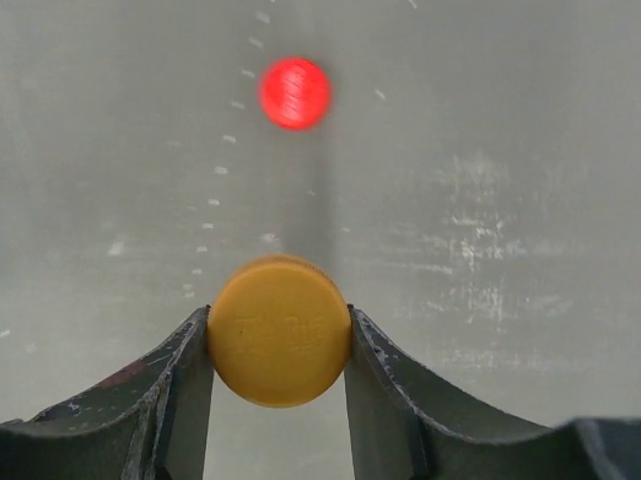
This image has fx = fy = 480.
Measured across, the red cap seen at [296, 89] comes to 3.0 cm.
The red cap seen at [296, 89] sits 20.1 cm from the camera.
